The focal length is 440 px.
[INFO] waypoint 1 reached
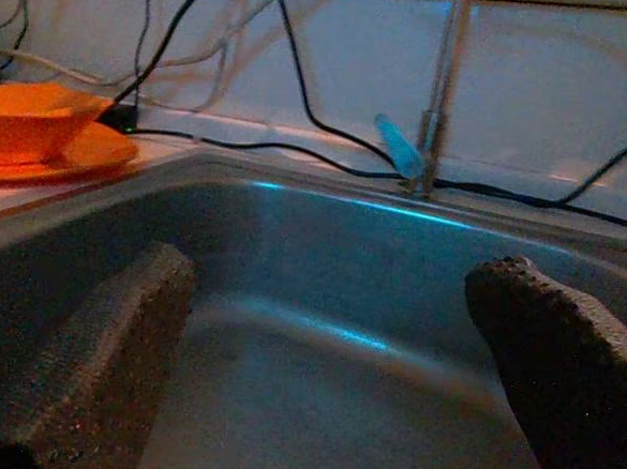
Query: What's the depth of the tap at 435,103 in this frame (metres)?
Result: 0.410 m
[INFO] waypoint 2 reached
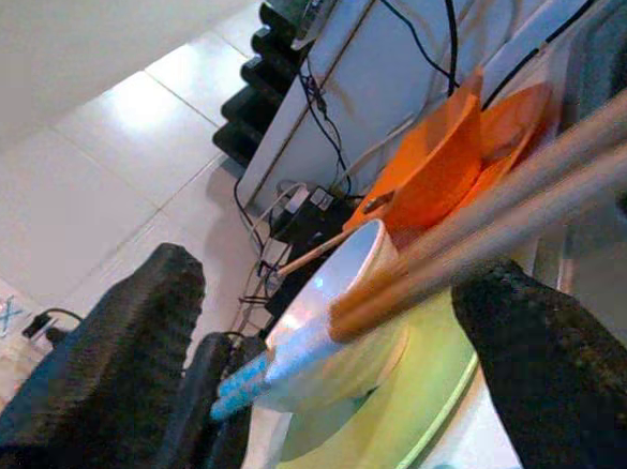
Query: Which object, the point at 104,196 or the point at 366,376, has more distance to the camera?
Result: the point at 104,196
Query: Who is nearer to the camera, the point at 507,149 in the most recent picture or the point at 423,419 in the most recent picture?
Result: the point at 423,419 in the most recent picture
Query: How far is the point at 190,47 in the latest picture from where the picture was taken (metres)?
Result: 1.042 m
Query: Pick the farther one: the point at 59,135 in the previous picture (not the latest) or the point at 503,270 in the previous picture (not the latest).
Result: the point at 59,135 in the previous picture (not the latest)
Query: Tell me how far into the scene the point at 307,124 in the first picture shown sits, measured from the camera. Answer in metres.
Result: 0.511 m
